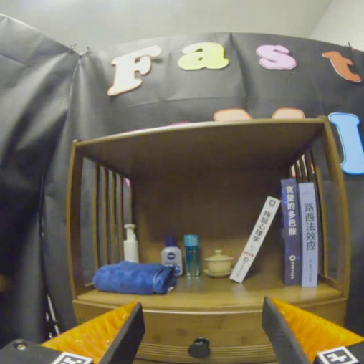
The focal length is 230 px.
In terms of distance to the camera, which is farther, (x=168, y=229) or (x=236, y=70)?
(x=236, y=70)

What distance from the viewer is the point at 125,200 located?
2.566 feet

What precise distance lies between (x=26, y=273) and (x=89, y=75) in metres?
1.110

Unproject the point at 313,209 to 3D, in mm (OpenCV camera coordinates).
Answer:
(270, 56, 428)

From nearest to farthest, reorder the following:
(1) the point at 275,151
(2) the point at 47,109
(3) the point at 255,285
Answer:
1. (3) the point at 255,285
2. (1) the point at 275,151
3. (2) the point at 47,109

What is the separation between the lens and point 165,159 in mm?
632

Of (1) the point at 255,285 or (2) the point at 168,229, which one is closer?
(1) the point at 255,285

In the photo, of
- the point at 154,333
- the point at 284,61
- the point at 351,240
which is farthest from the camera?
the point at 284,61

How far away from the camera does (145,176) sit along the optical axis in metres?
0.790

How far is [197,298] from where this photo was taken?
40.3 centimetres

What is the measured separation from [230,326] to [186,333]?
7.9 centimetres

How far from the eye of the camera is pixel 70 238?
1.401 ft

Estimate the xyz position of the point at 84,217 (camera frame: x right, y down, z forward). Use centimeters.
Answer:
(-37.3, 14.0, 83.6)

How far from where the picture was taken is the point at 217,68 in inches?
38.63

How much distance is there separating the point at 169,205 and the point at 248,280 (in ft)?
1.260

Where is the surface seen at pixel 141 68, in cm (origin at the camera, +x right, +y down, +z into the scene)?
(-21.7, -66.4, 104.7)

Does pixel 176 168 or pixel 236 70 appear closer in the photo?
pixel 176 168

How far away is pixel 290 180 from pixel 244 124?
18.6 centimetres

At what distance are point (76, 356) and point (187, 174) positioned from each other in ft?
2.443

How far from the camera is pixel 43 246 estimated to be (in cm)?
74.7

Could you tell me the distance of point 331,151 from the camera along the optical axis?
1.297 ft

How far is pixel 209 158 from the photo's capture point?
63.4cm

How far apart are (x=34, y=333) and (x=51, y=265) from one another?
0.332 m
